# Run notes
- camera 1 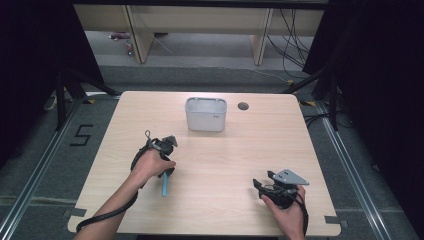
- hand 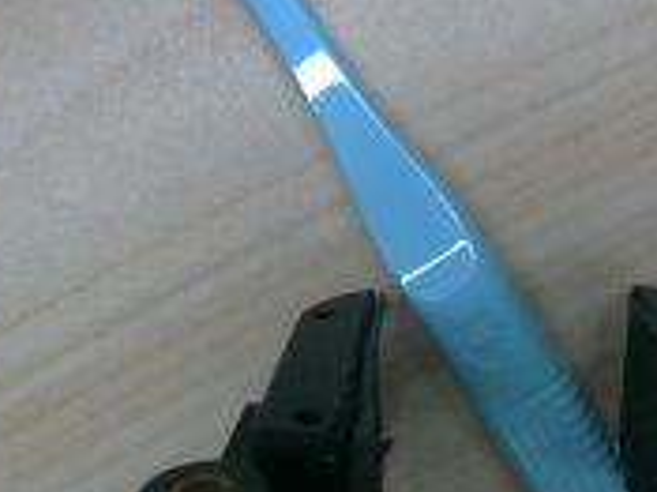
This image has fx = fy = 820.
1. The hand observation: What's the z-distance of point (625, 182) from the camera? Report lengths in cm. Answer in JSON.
{"value_cm": 10.4}
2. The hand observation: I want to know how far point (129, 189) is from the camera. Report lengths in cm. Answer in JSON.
{"value_cm": 11.6}
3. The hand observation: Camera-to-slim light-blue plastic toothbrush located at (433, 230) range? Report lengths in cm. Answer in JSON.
{"value_cm": 10.9}
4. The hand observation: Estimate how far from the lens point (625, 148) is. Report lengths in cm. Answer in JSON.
{"value_cm": 10.4}
